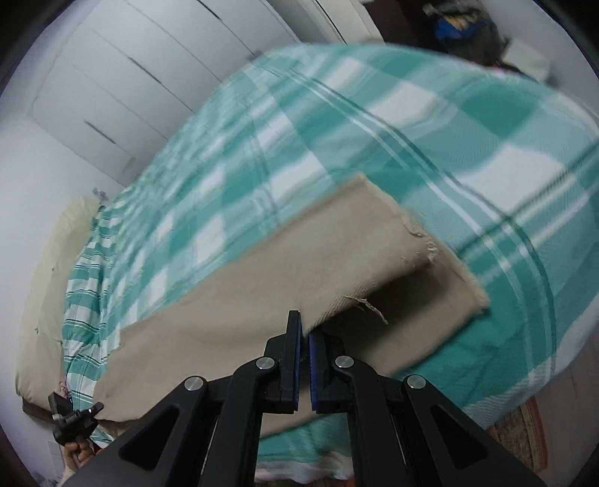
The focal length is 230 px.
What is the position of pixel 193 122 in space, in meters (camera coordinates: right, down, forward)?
(-0.621, -0.759, 1.031)

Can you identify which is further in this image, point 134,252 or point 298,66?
point 134,252

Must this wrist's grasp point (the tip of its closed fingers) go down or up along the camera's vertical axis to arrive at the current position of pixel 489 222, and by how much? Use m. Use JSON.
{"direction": "up", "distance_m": 0.058}

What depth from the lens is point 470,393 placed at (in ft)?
0.279

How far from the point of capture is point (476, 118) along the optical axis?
0.488 feet

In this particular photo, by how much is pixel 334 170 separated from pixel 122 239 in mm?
1103

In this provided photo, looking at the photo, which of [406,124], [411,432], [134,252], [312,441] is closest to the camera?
[411,432]

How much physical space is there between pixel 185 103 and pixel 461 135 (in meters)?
2.349

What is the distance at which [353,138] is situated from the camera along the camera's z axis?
0.814ft

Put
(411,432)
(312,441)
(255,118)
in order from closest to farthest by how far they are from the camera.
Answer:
(411,432) → (312,441) → (255,118)

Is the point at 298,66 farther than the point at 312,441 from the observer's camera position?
Yes

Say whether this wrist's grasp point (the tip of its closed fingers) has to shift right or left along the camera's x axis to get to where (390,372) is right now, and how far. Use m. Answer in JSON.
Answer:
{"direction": "right", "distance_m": 0.047}

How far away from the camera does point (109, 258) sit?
3.050 feet

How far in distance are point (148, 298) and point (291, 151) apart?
419mm

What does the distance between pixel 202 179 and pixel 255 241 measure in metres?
0.316

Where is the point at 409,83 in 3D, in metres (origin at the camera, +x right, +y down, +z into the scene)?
(0.140, -0.230, 0.216)

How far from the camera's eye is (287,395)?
67mm

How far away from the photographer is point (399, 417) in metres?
0.061

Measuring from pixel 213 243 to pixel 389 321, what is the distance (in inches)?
11.17

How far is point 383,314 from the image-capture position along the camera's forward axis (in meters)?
0.126

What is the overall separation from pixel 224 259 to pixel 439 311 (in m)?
0.259

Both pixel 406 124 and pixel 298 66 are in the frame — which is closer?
pixel 406 124

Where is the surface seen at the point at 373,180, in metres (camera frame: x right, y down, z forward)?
(0.067, -0.074, 0.205)

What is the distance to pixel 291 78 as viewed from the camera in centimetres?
48.1

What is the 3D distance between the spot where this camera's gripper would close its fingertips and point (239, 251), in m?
0.175

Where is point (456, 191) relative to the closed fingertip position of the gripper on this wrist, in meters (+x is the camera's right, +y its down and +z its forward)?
(0.115, -0.086, 0.014)

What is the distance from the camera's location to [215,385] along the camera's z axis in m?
0.070
